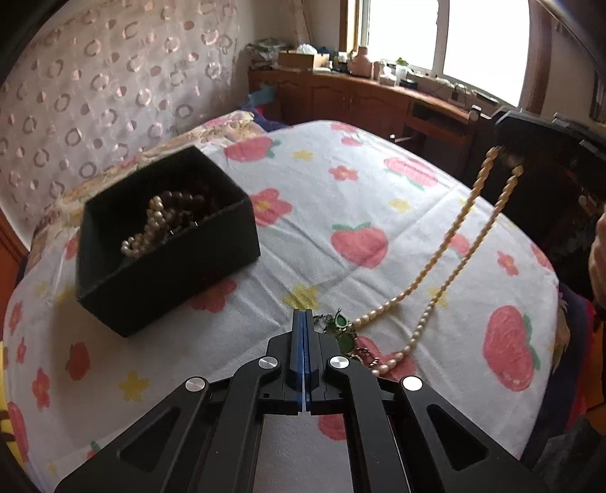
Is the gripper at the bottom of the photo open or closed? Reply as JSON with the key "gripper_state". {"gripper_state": "closed"}
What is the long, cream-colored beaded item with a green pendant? It is a beaded necklace that looks like pearls.
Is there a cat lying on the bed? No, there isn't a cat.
Now find how far the black open box at pixel column 166, row 242 is from the spot at pixel column 360, row 99. In centimeters, please. 142.9 centimeters.
Distance of pixel column 208, row 69 from the lens in centimeters? 131.8 centimeters.
From the camera's viewpoint, is the white strawberry-print cover at pixel column 360, row 242 closer in than the black open box at pixel column 166, row 242? No.
I'm trying to figure out if the spot at pixel column 360, row 99 or pixel column 294, row 199 is closer to the camera. Which? Pixel column 294, row 199.
